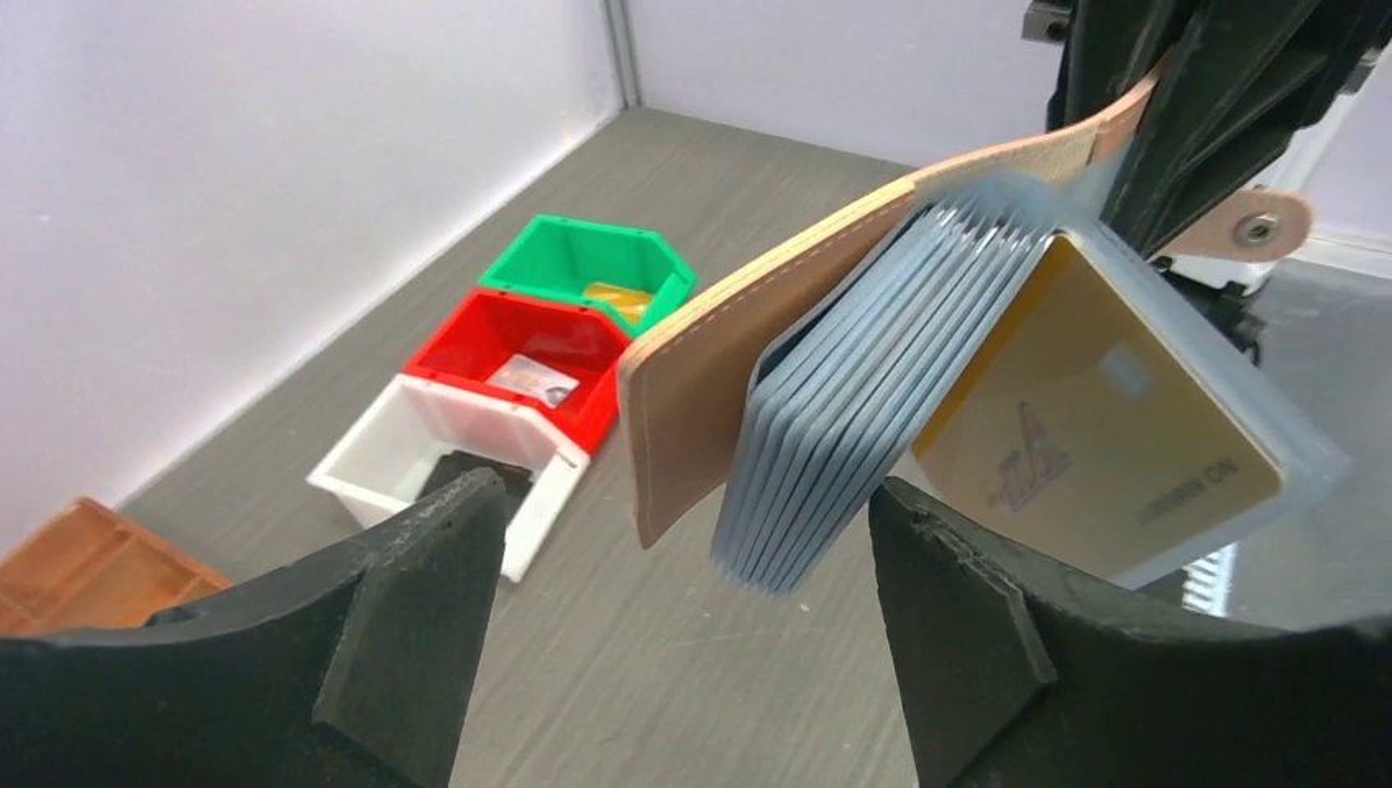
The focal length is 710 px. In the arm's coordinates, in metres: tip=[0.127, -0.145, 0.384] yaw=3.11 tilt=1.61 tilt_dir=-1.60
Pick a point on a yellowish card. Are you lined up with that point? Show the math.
Yellowish card: at (1080, 447)
Spot straight below the gripper: below the image
Offset right in the image ≈ 0.074 m
Offset up in the image ≈ -0.009 m, after correcting for the viewing angle (in raw pixels, the point is above the landing spot)
Image right, in the arm's axes = (cos(yaw), sin(yaw)) = (cos(3.11), sin(3.11)) = (-1.000, 0.032)
Image up, in the arm's axes = (-sin(yaw), cos(yaw)) = (-0.032, -1.000)
Move = offset right · image right + offset up · image up = 0.074 · (-1.000, 0.032) + (-0.009) · (-0.032, -1.000) = (-0.074, 0.011) m
New position = tip + move = (0.127, -0.145) + (-0.074, 0.011) = (0.053, -0.134) m
Distance to move = √((-0.074)² + 0.011²) = 0.075 m
Lined up (within 0.02 m)? 0.075 ≥ 0.02, so no
